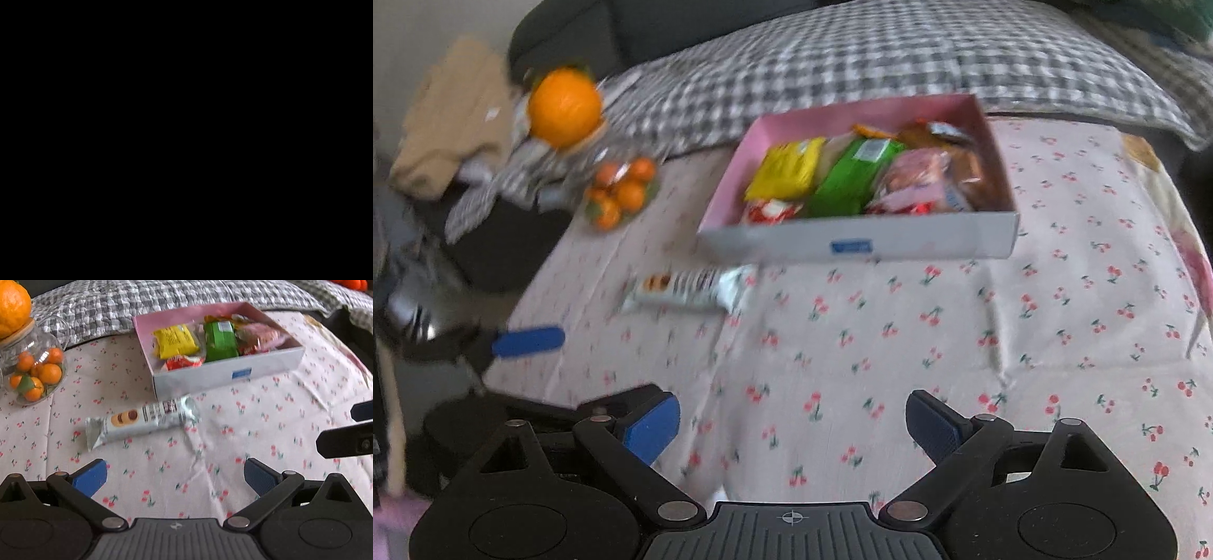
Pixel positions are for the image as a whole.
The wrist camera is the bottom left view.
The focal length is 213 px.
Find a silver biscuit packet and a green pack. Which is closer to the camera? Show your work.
Silver biscuit packet: pixel (140, 422), depth ≈ 24.3 cm
Green pack: pixel (220, 338), depth ≈ 30.4 cm
Compare the depths: 24.3 < 30.4
Closer: silver biscuit packet
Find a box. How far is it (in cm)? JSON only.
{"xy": [263, 367], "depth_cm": 29.3}
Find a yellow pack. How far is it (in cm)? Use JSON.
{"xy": [175, 341], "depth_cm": 31.2}
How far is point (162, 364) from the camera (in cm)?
33.9
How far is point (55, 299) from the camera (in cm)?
51.5
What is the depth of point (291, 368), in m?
0.313
